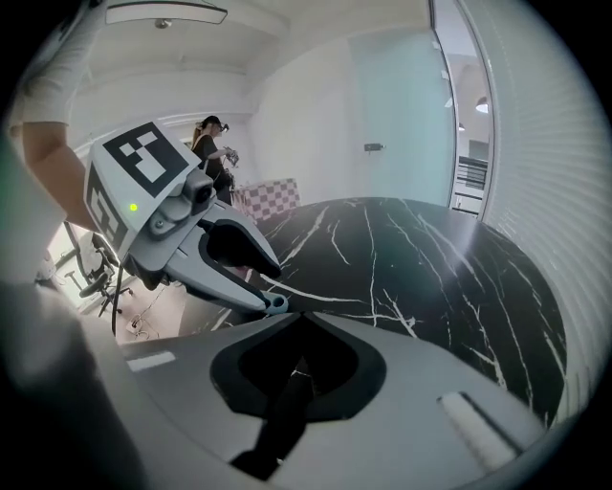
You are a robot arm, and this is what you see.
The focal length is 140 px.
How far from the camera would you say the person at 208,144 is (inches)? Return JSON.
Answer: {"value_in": 41}
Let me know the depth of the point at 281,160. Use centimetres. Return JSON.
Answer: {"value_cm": 229}
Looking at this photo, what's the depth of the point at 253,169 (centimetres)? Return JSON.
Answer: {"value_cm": 284}
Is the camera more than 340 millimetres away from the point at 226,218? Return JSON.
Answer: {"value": false}
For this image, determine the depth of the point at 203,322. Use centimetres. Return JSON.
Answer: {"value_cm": 17}
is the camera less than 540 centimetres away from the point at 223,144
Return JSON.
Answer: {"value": true}
